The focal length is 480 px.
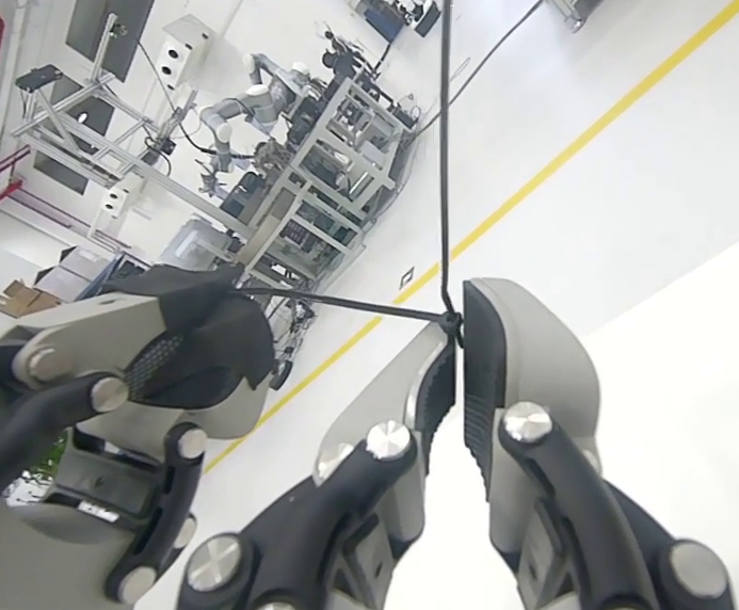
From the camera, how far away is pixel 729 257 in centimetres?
26.1

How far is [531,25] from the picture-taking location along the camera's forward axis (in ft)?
11.09

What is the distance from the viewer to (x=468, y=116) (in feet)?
11.56

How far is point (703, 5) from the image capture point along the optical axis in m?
1.61

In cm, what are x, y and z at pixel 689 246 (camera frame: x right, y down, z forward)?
(84.0, -15.3, 110.7)

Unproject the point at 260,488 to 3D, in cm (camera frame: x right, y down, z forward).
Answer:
(-63.0, 114.3, 309.9)

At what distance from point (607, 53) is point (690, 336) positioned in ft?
7.83

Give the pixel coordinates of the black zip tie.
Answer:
[447, 100]

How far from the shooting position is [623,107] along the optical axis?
172.7 cm

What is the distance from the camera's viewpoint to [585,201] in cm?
162.5

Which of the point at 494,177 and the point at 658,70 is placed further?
the point at 494,177

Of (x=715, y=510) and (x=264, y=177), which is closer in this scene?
(x=715, y=510)

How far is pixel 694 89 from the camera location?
140.9cm

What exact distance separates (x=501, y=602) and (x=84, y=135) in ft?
15.36

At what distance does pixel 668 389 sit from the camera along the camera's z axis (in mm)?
256

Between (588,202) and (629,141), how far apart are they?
26.6 centimetres

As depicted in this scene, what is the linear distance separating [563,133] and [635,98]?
1.305ft
